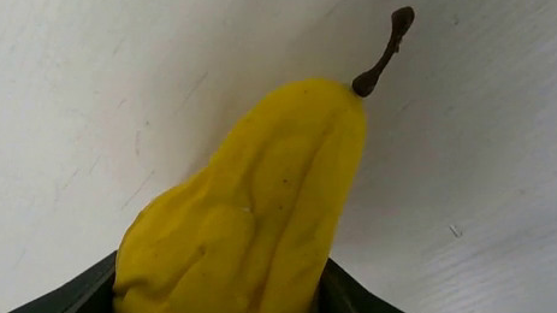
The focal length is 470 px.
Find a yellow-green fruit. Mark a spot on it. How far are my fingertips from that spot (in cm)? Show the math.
Where the fingertips would meet: pixel (220, 263), depth ≈ 14.9 cm
Yellow-green fruit: pixel (220, 260), depth ≈ 11.0 cm
Ahead = object depth − fingertip depth = 11.0 − 14.9 = -3.9 cm
Right of the fingertips ≈ 0.1 cm
Down from the fingertips ≈ -0.5 cm
Distance = √(ahead² + right² + down²) = √((-3.9)² + 0.1² + (-0.5)²) = 3.9 cm
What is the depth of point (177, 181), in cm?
17.8
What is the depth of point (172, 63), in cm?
14.3
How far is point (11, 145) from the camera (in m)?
0.180
